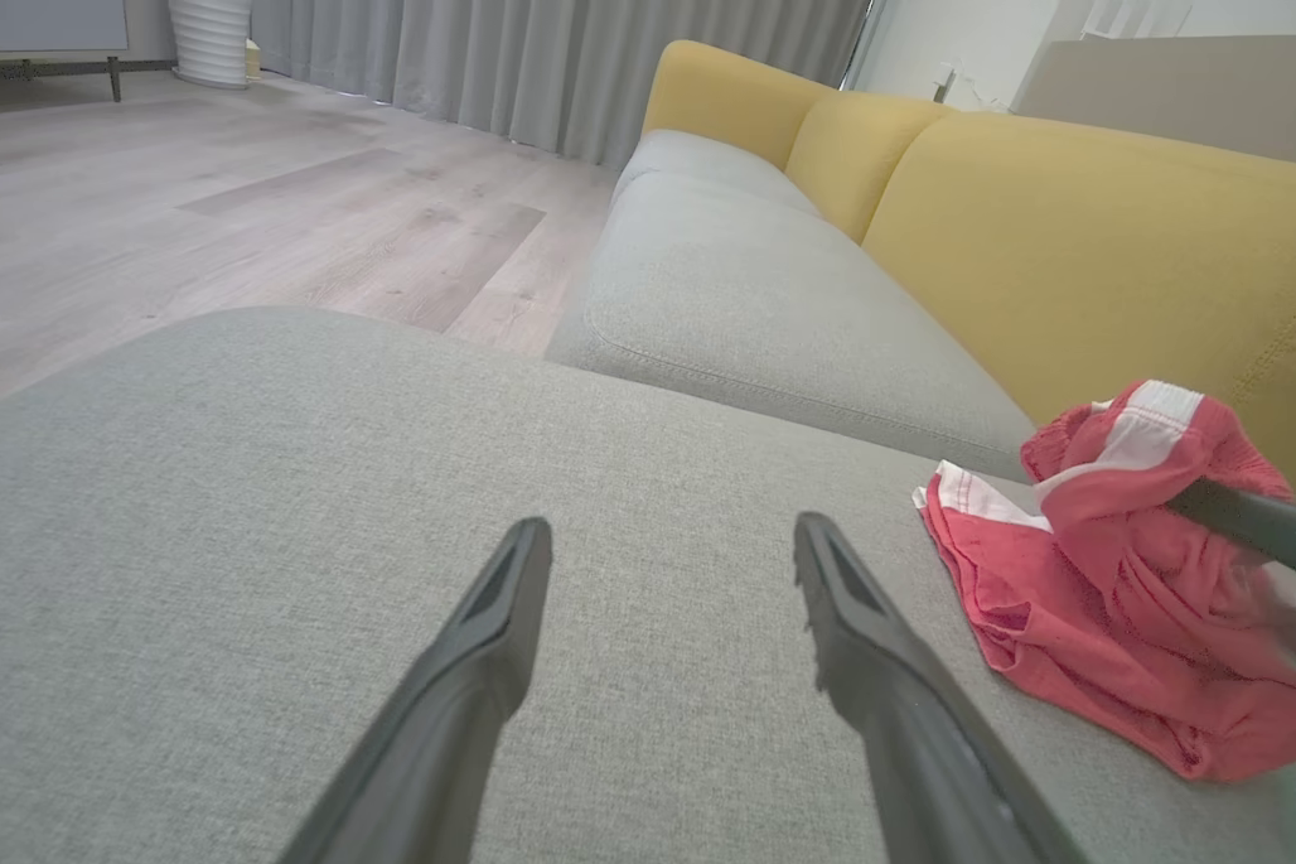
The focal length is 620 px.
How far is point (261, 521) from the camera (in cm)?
23.6
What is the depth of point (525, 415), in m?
0.351
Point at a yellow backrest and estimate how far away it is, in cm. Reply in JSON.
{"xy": [1122, 252], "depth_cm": 70.9}
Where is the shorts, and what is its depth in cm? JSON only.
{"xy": [1122, 631], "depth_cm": 26.5}
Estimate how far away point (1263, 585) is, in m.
0.229
